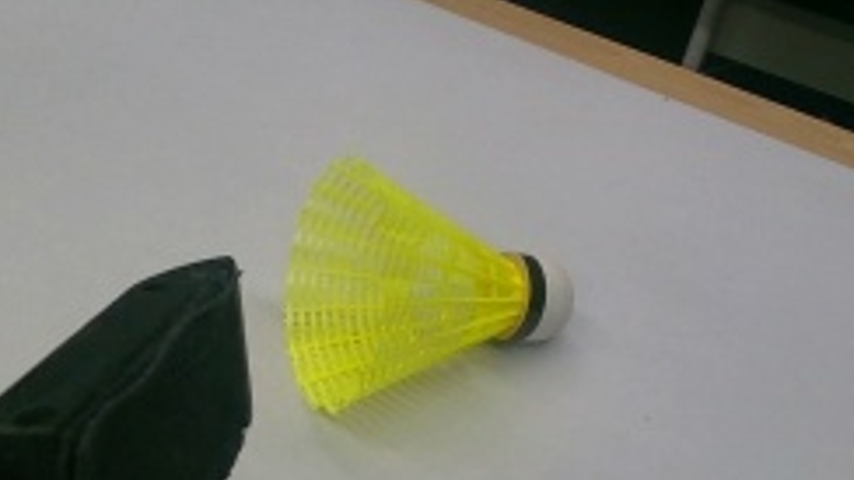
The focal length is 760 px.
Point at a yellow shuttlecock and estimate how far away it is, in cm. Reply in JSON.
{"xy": [372, 303], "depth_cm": 22.4}
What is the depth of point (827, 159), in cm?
38.2
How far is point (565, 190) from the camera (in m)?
0.31
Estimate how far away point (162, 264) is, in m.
0.23
